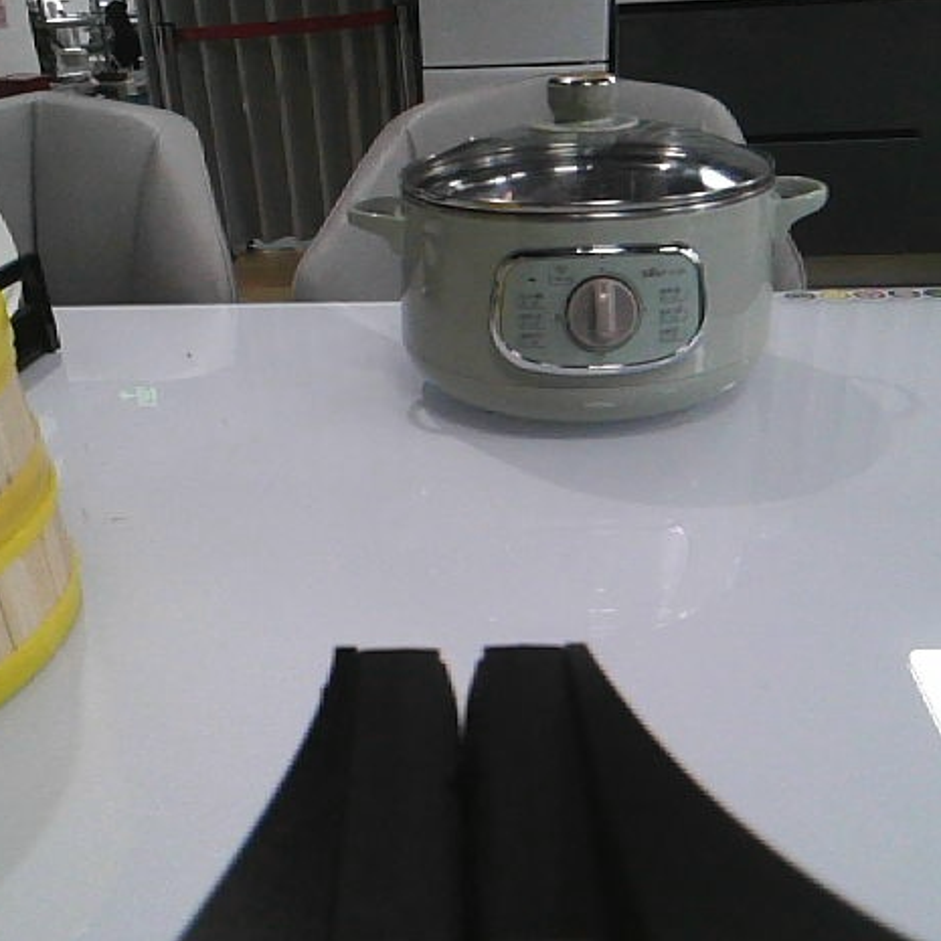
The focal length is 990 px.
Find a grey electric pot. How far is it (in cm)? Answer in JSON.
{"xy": [585, 251], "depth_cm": 54.5}
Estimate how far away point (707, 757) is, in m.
0.356
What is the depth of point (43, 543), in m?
0.430
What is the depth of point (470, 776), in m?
0.096
